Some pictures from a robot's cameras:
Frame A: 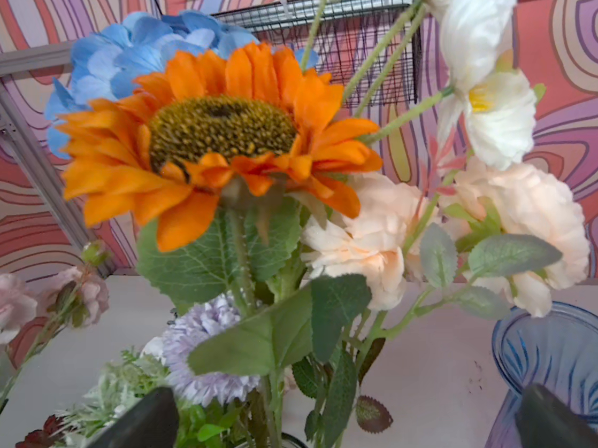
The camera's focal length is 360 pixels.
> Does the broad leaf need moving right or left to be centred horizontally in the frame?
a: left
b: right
a
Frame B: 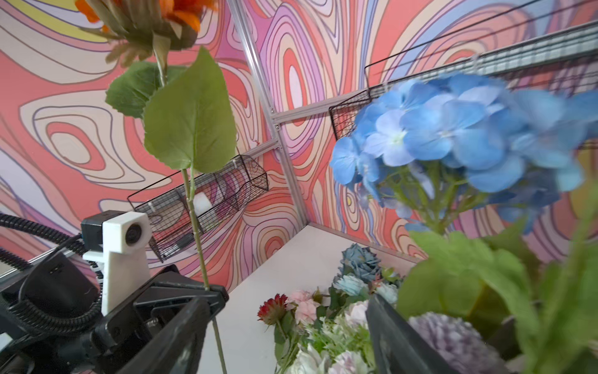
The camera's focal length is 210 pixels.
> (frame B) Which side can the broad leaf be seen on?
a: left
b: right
a
